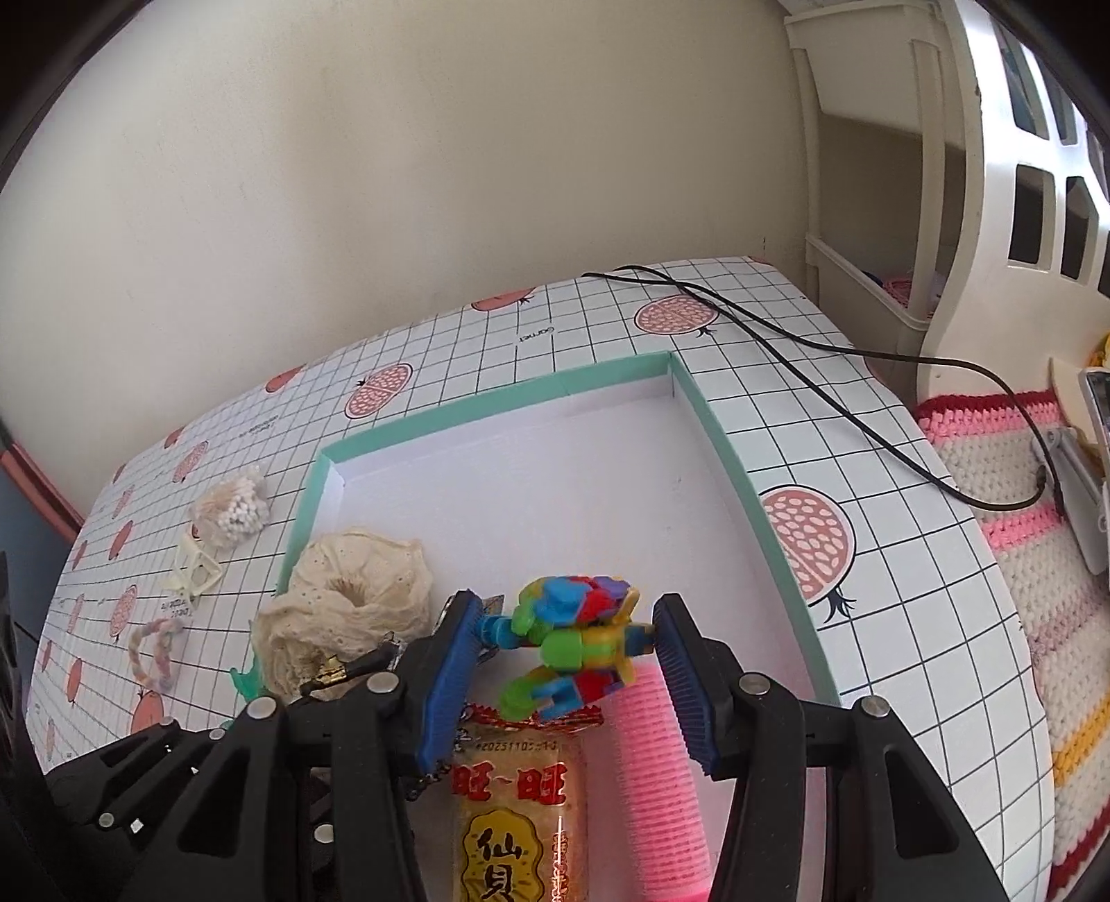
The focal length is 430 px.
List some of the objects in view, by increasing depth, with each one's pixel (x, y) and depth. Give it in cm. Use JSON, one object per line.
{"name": "rice cracker packet", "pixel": [519, 787], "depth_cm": 11.0}
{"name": "pink hair roller", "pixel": [656, 735], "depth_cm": 11.4}
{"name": "beige fabric scrunchie", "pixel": [348, 590], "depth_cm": 17.3}
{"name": "white box with green rim", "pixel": [623, 467], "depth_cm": 21.7}

